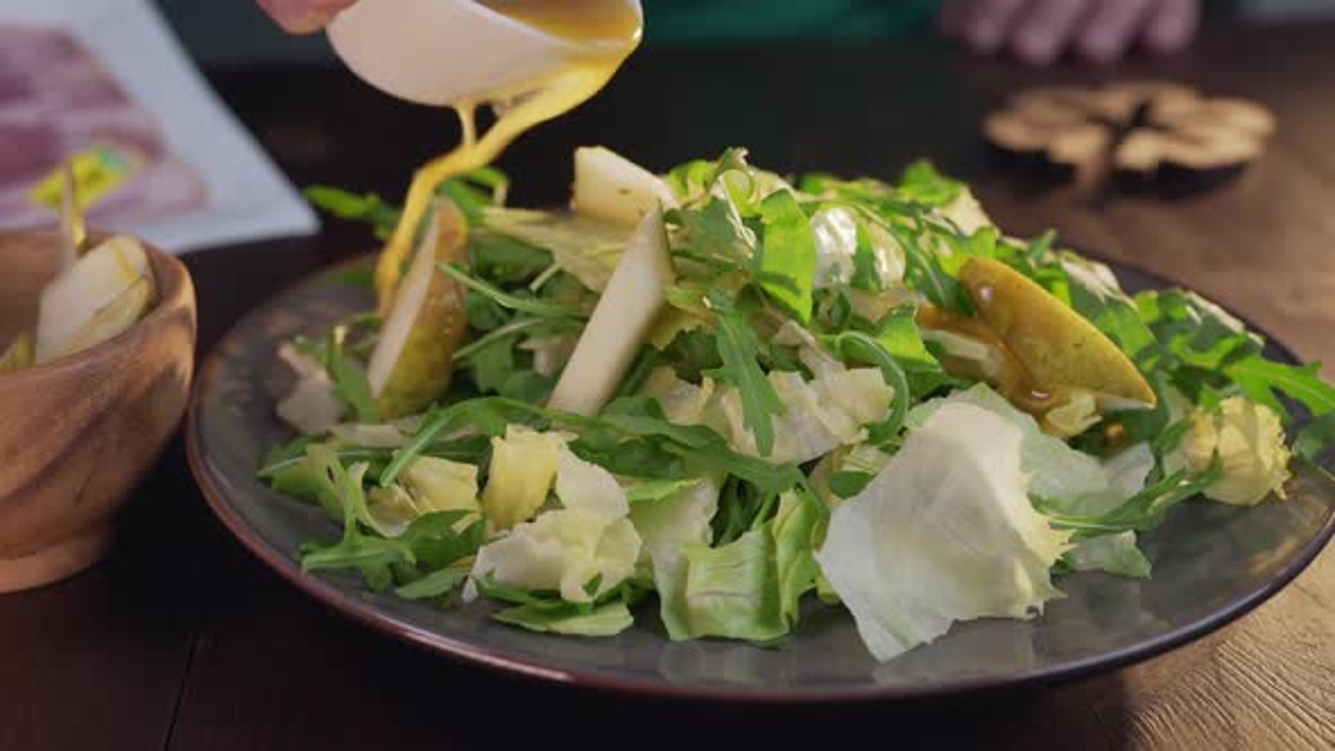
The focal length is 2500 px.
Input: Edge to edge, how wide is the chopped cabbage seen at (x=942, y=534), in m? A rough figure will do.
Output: Just about 0.06 meters.
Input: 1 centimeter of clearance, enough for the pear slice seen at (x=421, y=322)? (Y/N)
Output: N
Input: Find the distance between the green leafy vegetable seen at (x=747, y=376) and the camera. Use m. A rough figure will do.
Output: Roughly 0.61 meters.
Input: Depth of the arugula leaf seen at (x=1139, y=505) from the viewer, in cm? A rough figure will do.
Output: It's 62 centimeters away.
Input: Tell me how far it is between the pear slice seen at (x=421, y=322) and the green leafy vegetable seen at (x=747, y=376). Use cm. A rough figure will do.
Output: Around 11 centimeters, point to point.
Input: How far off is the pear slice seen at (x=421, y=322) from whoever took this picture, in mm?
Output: About 682 millimeters from the camera.
